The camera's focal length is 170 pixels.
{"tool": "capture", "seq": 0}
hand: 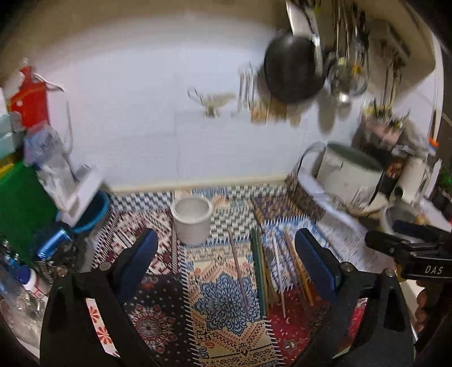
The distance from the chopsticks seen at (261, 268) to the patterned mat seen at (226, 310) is 12.3 cm.
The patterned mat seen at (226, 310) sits 26.1 cm from the camera.
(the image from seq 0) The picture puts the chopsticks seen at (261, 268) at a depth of 34.0 cm.
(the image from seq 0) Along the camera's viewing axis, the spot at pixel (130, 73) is 31.8 cm out.
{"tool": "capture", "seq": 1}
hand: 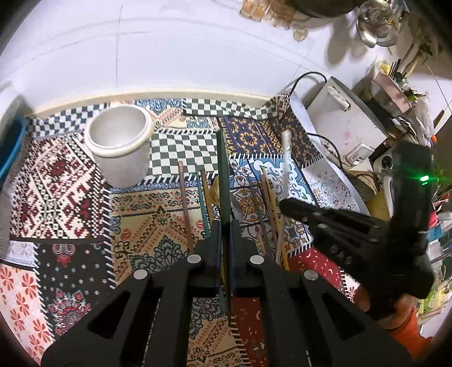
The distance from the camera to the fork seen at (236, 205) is 27.4 cm.
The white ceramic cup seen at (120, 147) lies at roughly 15.8 cm from the camera.
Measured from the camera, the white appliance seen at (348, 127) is 33.3 cm away.
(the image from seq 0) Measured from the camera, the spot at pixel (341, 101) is 42.9 cm away.
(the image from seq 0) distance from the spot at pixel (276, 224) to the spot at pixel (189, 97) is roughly 41.3 cm
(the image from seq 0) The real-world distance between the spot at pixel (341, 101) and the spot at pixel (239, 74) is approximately 33.9 cm.
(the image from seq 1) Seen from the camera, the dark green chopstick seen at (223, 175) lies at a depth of 13.7 cm.
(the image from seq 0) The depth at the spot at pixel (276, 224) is 45.8 cm.
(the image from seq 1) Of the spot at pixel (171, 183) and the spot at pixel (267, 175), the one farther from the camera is the spot at pixel (267, 175).
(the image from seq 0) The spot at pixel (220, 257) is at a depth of 37.0 cm.
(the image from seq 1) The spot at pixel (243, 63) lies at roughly 32.4 cm from the camera.
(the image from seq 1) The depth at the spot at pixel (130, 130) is 20.5 cm.
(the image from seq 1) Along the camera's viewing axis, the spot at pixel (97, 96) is 24.9 cm out.
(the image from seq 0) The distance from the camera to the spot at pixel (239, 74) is 39.5 cm.
